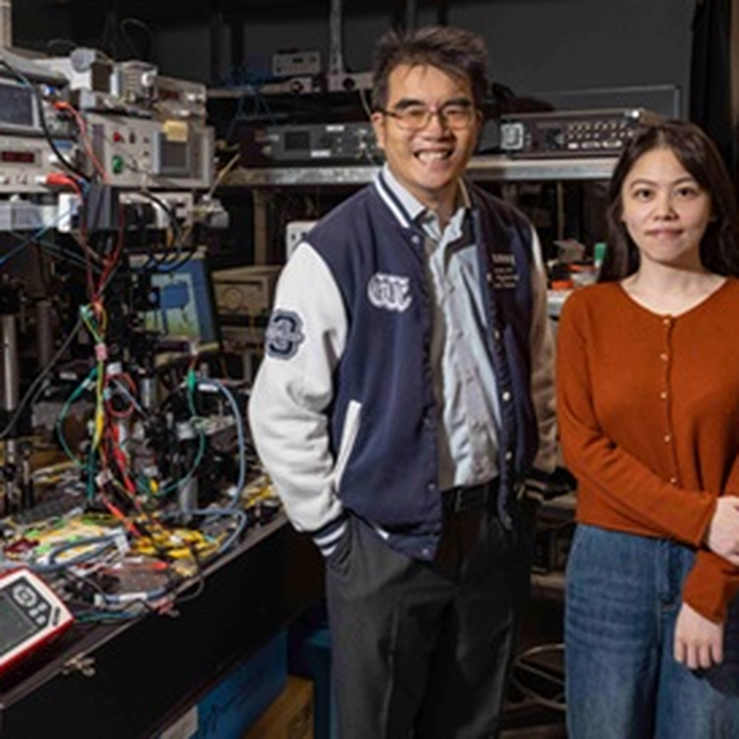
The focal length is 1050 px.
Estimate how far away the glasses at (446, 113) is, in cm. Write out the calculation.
Edge pixels: (384, 114), (477, 113)
Physical span: about 15.4 cm
Apparent span = sqrt((477 - 384)^2 + (114 - 113)^2) = 93 px
Depth = focal length * physical span / apparent span = 1050 * 15.4 / 93 = 173.9 cm
